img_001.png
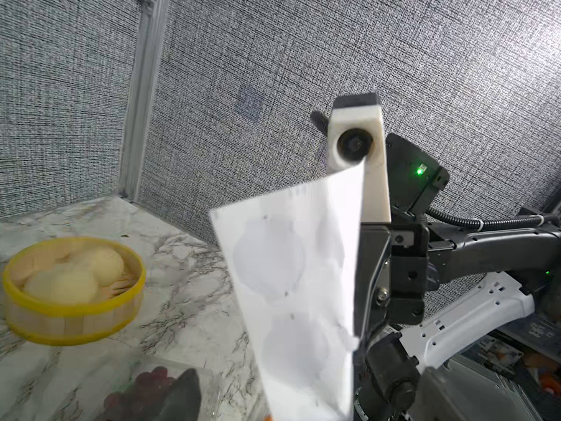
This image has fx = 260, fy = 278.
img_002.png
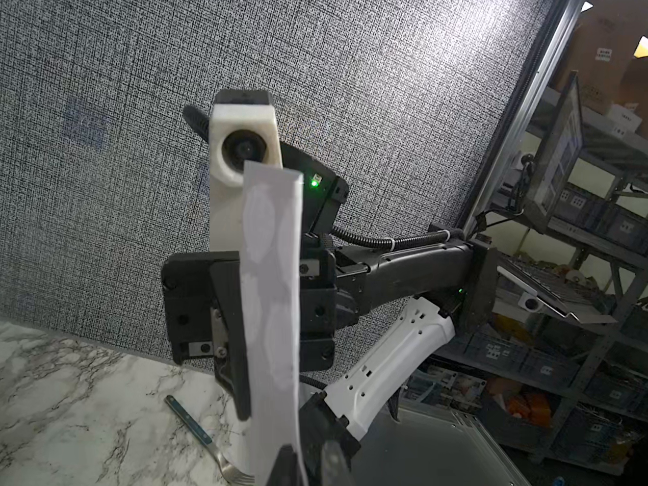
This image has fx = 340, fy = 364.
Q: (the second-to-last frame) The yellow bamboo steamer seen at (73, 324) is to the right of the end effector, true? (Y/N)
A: N
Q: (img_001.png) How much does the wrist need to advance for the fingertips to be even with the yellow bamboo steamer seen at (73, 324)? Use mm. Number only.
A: 189
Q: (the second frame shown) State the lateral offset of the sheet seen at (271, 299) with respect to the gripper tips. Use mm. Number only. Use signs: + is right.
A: -7
